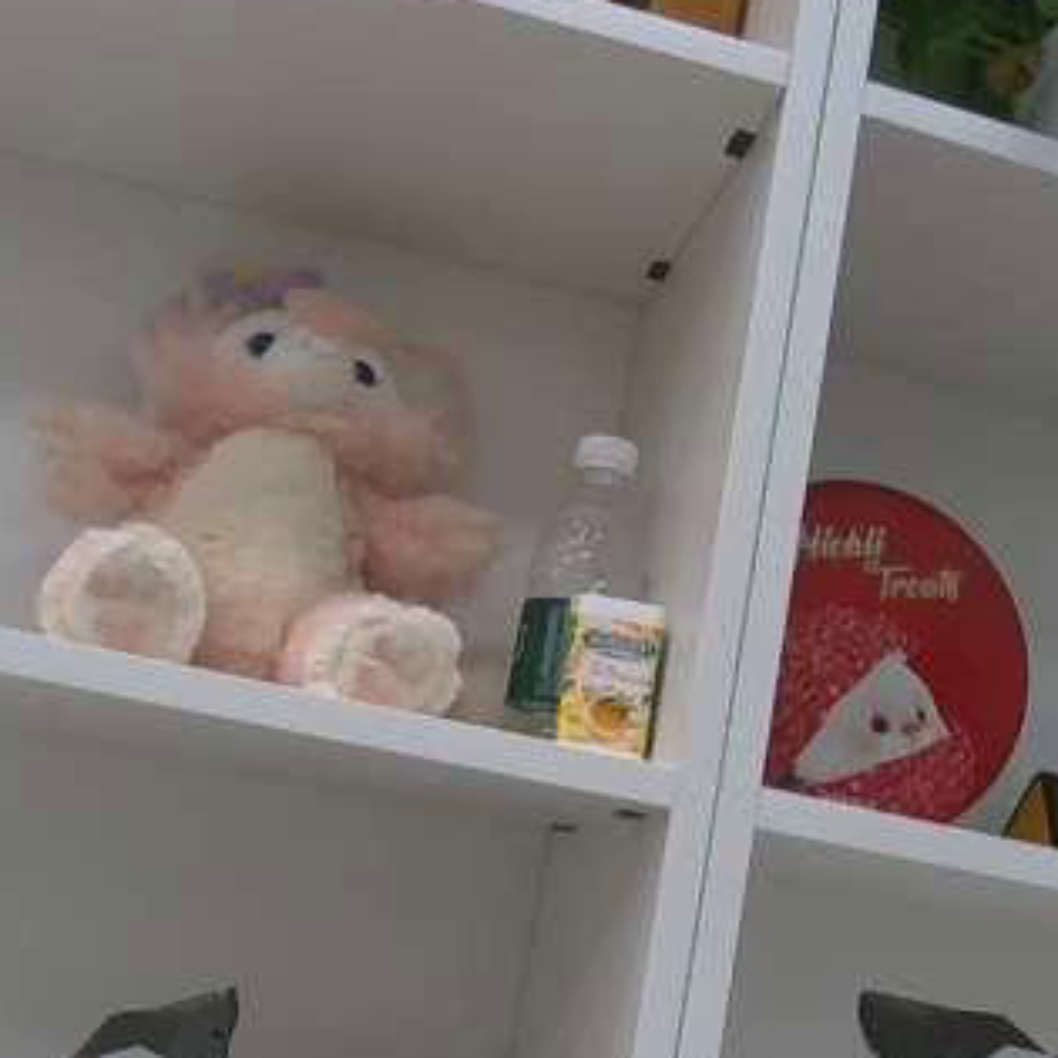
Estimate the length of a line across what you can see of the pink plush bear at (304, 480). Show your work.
Physical size ~ 23.8 cm
Edge pixels: (37, 425), (491, 520)
Apparent size = sqrt((491 - 37)**2 + (520 - 425)**2) = 464 px
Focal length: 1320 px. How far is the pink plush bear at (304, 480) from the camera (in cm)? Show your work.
Depth = focal length * physical size / apparent size = 1320 * 23.8 / 464 = 67.7 cm
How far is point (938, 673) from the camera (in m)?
0.77
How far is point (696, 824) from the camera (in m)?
0.56
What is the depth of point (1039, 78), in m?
0.75
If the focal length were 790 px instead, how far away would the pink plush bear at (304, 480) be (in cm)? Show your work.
Depth = focal length * physical size / apparent size = 790 * 23.8 / 464 = 40.5 cm
